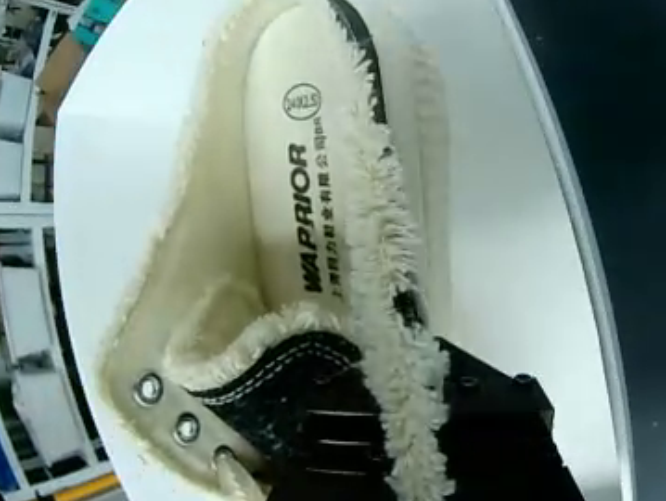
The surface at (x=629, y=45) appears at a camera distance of 5 in.
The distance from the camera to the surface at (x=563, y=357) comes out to 7 in.
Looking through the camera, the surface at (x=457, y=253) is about 8 in away.
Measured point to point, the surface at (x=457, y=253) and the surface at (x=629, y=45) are 6 in apart.
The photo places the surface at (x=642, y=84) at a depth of 5 in.
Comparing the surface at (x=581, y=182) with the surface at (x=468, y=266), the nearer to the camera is the surface at (x=581, y=182).
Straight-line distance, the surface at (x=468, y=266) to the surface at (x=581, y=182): 3 in.
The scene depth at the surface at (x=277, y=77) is 4 in.
